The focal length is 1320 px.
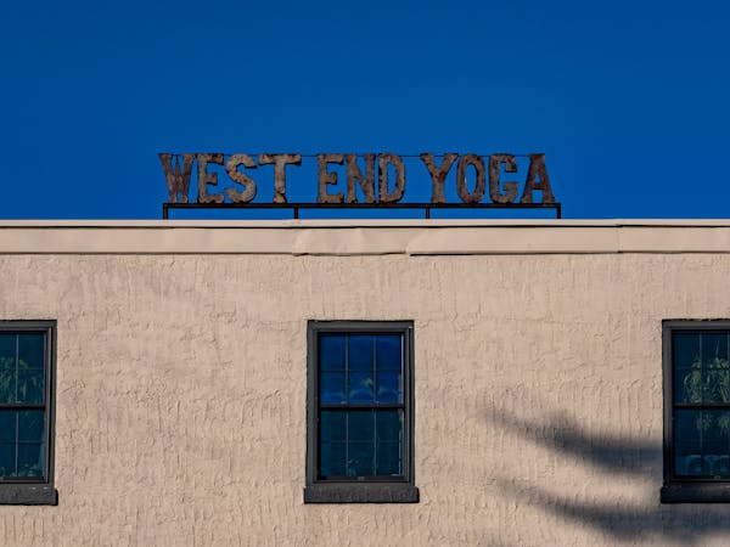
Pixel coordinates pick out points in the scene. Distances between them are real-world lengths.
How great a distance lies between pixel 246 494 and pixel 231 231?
2939 mm

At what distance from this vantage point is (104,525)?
14557 mm

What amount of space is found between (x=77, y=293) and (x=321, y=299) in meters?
2.76

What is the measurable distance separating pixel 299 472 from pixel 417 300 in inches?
91.1

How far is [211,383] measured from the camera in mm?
14672

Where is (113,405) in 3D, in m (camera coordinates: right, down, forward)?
(-2.80, 1.47, 14.69)

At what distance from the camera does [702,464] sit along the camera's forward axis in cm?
1477

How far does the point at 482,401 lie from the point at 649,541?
7.86 feet

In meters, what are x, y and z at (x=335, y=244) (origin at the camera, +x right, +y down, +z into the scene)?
(-0.34, -0.32, 14.83)

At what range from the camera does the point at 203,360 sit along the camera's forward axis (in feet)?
48.2

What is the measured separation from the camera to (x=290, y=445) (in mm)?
14598

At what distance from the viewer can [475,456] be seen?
14.6 meters

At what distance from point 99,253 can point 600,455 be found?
6.06m

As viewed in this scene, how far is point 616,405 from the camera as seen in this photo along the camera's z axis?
48.3 ft

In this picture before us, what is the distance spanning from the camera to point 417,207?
16.6 metres

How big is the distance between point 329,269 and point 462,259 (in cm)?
151

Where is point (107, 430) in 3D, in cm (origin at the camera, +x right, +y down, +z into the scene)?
(-287, 176, 1467)

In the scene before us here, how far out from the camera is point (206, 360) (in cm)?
1470
